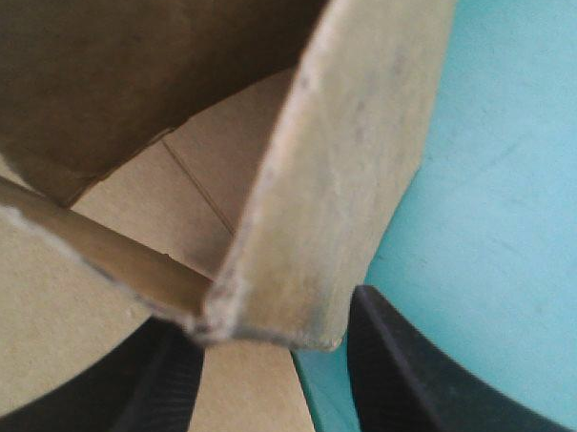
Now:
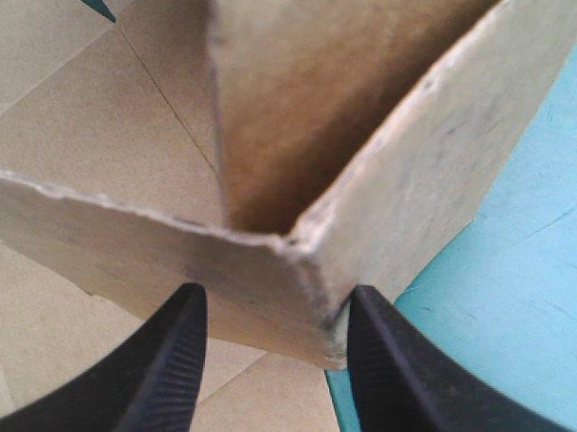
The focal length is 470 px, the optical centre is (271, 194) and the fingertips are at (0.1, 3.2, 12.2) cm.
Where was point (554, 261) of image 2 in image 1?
[500, 198]
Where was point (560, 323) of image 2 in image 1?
[507, 260]
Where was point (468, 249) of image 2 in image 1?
[422, 194]
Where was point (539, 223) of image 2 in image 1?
[485, 161]
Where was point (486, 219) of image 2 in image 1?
[434, 162]
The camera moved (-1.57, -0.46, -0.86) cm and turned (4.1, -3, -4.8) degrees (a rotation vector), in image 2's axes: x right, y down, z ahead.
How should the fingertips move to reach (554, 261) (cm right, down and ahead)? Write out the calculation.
In image 1: (500, 198)
Lens distortion: small
Corrected for the turn = (500, 198) rotated by (-4.1, 3, 4.8) degrees = (530, 253)
Shift in x = 530 - 554 = -24 px
Pixels from centre = 530 - 271 = 259 px
Depth = (focal length * move right - pixels from centre * move ahead) / shift = (470 * (-1.57) - 259 * (-0.86)) / (-24) = (-737.9 - (-222.74)) / (-24) = -515.16 / (-24) = 21.5 cm
Right of the camera ≈ 12.8 cm
Down from the camera ≈ 3.0 cm
From the fingertips = (right, down, depth) - fingertips = (12.8, 3.0, 21.5) - (0.1, 3.2, 12.2) = (12.7, -0.2, 9.3) cm
If I closed now, would that point be between the fingertips? no
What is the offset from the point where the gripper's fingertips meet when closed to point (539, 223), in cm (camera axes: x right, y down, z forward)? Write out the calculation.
In image 1: (485, 161)
Lens distortion: small
Corrected for the turn = (485, 161) rotated by (-4.1, 3, 4.8) degrees = (516, 214)
Shift in x = 516 - 539 = -23 px
Pixels from centre = 516 - 271 = 245 px
Depth = (focal length * move right - pixels from centre * move ahead) / shift = (470 * (-1.57) - 245 * (-0.86)) / (-23) = (-737.9 - (-210.7)) / (-23) = -527.2 / (-23) = 22.9 cm
Right of the camera ≈ 12.9 cm
Down from the camera ≈ 1.4 cm
From the fingertips = (right, down, depth) - fingertips = (12.9, 1.4, 22.9) - (0.1, 3.2, 12.2) = (12.8, -1.8, 10.7) cm
If I closed now, would that point be between the fingertips? no
